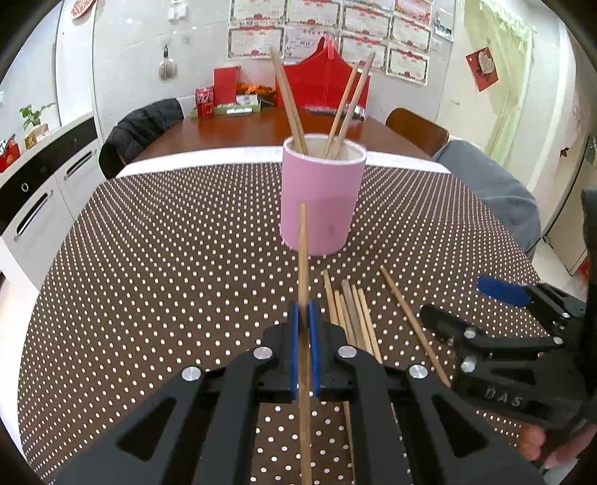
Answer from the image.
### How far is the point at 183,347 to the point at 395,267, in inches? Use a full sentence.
From the point at 183,347 to the point at 395,267 it is 9.0 inches.

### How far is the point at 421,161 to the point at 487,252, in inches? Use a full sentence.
From the point at 421,161 to the point at 487,252 it is 12.6 inches.

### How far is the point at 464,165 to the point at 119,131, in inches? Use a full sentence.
From the point at 464,165 to the point at 119,131 it is 41.6 inches.

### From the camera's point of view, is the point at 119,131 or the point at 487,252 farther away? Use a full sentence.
Of the two, the point at 487,252 and the point at 119,131, the farther is the point at 119,131.

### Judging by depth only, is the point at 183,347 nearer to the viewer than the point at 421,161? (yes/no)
Yes.

